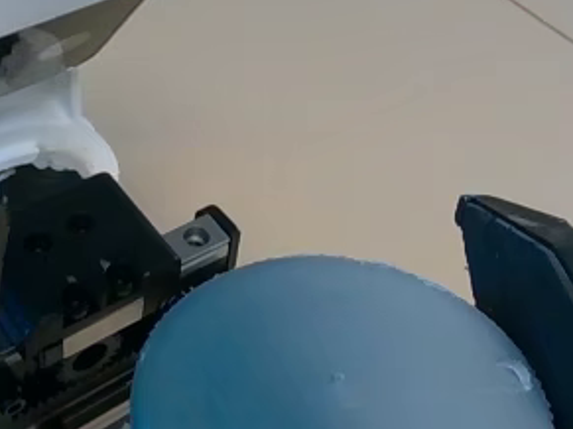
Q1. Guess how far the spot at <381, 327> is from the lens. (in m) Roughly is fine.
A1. approx. 0.11 m

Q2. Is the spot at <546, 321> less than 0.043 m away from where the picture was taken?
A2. no

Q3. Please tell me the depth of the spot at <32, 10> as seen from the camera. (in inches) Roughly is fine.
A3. approx. 5 in

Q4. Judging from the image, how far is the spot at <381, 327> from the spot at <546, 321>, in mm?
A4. approx. 21 mm

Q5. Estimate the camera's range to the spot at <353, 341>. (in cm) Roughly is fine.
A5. approx. 11 cm

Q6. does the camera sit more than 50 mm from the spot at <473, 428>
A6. yes

